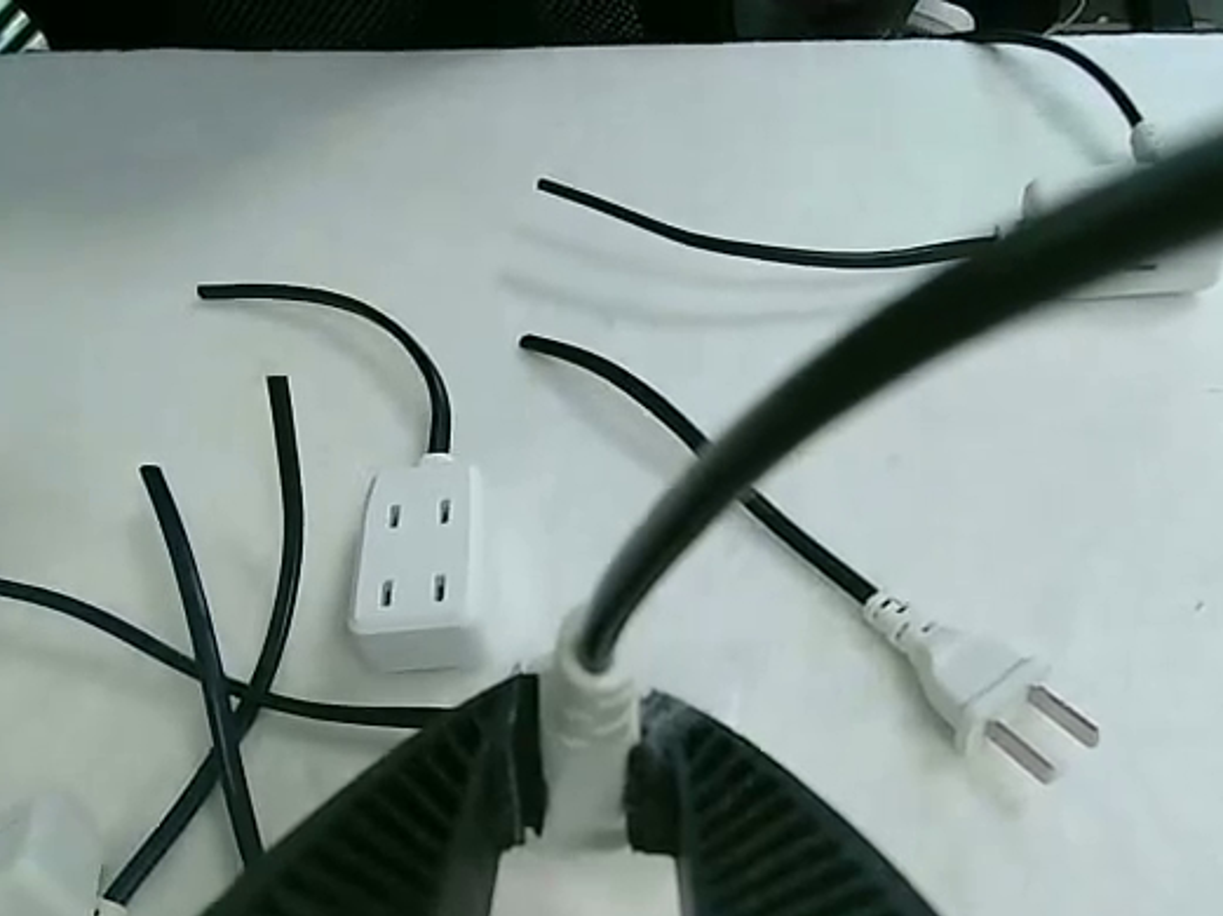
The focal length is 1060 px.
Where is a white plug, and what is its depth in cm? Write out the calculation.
Pixel: (419, 557)
Edge pixels: (417, 463), (417, 668)
Size in the image = 668 - 463 = 205 px
True size ~ 5.0 cm
Depth = focal length * true size / size in the image = 1060 * 5.0 / 205 = 25.9 cm
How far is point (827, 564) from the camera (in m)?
0.243
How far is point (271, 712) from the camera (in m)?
0.242
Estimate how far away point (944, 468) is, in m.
0.259
